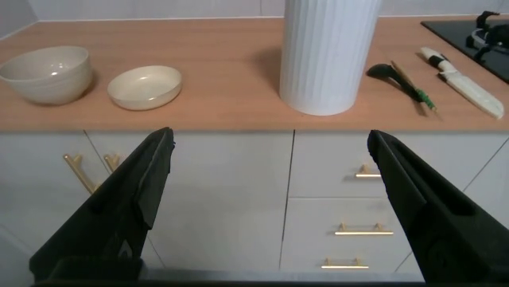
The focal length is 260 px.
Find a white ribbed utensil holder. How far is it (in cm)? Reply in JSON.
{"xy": [328, 52], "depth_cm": 37.2}
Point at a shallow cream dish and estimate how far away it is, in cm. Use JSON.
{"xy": [145, 86], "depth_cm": 51.4}
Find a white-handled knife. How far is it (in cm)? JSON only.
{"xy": [463, 81], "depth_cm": 50.0}
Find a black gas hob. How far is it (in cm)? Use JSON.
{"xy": [460, 33], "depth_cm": 71.4}
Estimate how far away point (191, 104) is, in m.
0.466
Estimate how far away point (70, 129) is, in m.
0.445
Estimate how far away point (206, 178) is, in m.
0.557
